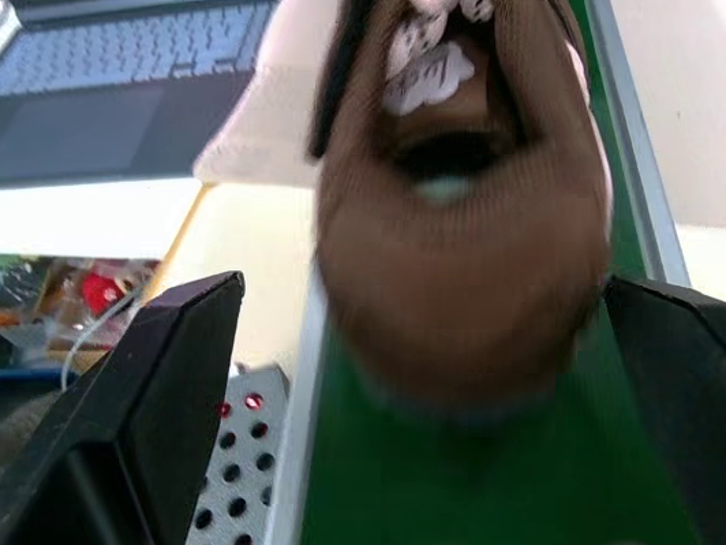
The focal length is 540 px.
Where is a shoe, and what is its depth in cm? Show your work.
Location: (464, 194)
Edge pixels: (321, 177), (609, 177)
Span in pixels = 609 - 321 = 288 px
Physical span ≈ 5.2 cm
Distance from the camera = focal length * physical span / span in pixels = 540 * 5.2 / 288 = 9.8 cm
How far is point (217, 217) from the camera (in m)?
0.246
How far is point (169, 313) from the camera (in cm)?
7.7
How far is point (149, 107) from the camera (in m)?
0.412
